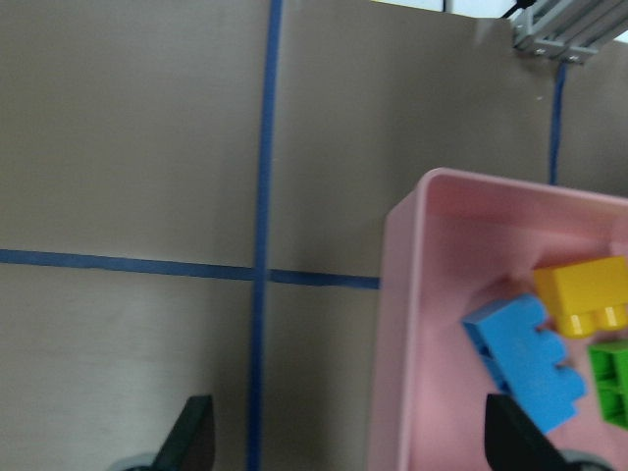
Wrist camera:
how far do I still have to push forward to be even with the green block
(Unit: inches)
7.9 inches.

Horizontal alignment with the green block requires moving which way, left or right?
Right.

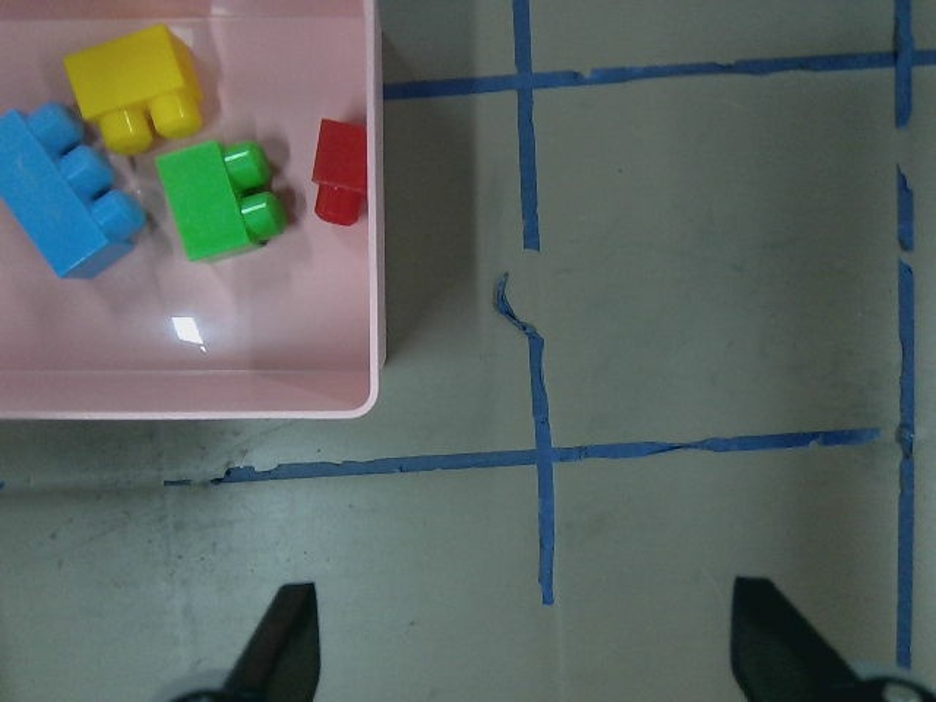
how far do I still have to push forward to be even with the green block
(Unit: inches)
9.8 inches.

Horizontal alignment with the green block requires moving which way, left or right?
Left.

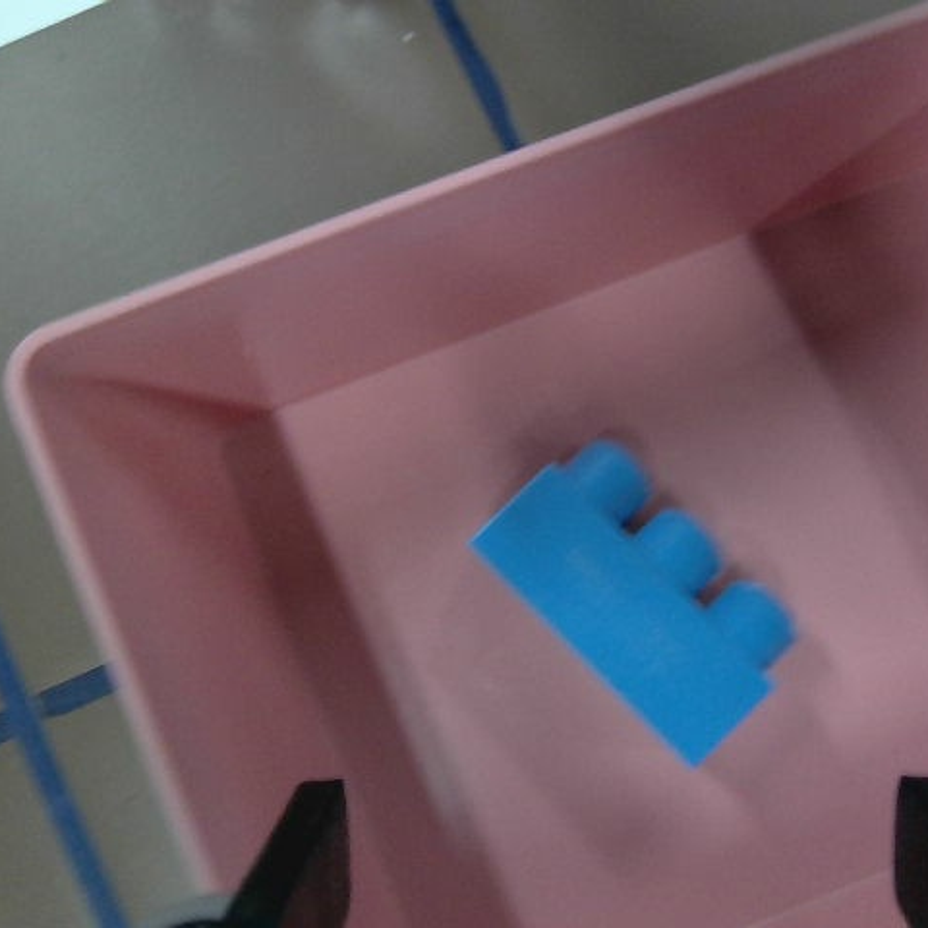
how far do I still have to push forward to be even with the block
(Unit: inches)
4.5 inches.

